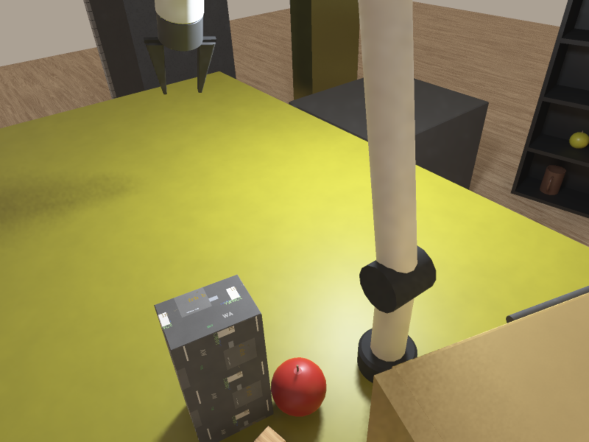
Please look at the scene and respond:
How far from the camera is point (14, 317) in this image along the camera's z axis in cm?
67.0

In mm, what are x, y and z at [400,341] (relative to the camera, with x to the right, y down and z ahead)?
(124, 141, 522)

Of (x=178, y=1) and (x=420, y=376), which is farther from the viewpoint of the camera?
(x=178, y=1)

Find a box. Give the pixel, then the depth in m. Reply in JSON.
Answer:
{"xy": [219, 357], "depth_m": 0.430}

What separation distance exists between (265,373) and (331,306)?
206 mm

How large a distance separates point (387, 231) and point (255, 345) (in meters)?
0.17

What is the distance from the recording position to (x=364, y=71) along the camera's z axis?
0.38 meters

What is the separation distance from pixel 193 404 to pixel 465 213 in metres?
0.61

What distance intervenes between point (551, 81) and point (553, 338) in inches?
68.45

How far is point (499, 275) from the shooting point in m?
0.70

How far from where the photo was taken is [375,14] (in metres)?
0.35

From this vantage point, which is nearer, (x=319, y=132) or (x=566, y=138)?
(x=319, y=132)

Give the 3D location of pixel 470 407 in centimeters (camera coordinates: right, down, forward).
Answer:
(9.9, 10.5, 25.3)

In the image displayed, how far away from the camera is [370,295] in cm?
48.9

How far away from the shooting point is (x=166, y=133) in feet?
3.83

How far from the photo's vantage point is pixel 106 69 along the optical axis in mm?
2617

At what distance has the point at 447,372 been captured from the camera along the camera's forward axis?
27.1 centimetres

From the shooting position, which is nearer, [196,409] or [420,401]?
[420,401]
